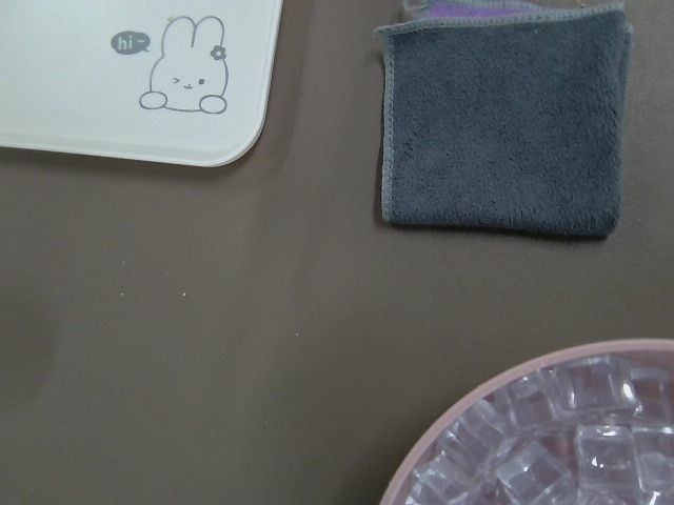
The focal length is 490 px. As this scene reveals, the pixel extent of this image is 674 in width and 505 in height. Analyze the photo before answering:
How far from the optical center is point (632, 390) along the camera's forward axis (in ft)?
0.634

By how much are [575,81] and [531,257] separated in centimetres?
9.6

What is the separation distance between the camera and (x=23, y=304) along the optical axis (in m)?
0.318

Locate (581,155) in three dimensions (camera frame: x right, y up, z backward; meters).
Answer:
(0.126, 0.050, -0.252)

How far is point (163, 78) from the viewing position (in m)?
0.313

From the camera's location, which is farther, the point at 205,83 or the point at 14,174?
the point at 14,174

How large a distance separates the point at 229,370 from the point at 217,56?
0.642 feet

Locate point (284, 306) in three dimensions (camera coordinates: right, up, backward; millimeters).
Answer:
(-32, -33, -287)

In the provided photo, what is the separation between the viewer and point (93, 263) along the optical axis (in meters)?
0.311

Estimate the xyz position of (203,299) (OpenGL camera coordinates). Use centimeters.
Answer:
(-8.2, -2.9, -29.6)

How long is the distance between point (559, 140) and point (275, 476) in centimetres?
24.3

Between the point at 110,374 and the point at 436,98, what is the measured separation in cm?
25.7

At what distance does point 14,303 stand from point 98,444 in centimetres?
10.9

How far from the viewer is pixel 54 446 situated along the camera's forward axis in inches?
11.96

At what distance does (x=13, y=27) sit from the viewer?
0.339 m

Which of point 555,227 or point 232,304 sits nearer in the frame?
point 555,227

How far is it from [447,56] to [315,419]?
0.219 metres

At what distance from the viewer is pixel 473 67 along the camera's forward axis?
0.892ft

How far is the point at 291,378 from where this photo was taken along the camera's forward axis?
282 millimetres

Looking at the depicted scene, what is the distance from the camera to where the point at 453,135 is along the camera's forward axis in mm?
270

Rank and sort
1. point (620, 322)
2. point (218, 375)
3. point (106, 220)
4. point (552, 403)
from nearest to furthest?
point (552, 403) → point (620, 322) → point (218, 375) → point (106, 220)

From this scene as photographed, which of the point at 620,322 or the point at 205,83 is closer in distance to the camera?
the point at 620,322

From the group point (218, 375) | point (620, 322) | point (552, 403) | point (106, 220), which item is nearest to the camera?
point (552, 403)
